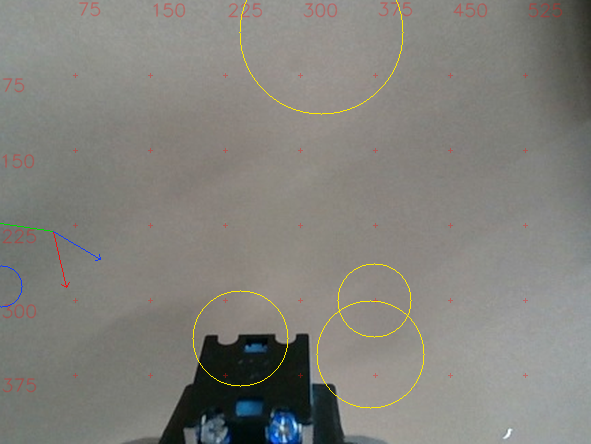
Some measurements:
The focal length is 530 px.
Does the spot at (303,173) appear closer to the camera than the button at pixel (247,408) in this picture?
No
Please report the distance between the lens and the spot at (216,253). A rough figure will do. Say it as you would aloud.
Twenty centimetres
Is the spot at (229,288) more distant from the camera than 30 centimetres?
No
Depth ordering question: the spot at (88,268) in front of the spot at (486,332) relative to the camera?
Yes
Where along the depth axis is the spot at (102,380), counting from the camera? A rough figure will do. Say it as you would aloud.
Twenty-two centimetres
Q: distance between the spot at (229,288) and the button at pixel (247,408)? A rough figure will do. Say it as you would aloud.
Ten centimetres
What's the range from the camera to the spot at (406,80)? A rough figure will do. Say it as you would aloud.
Nineteen centimetres
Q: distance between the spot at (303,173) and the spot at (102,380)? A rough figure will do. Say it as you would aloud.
Twelve centimetres
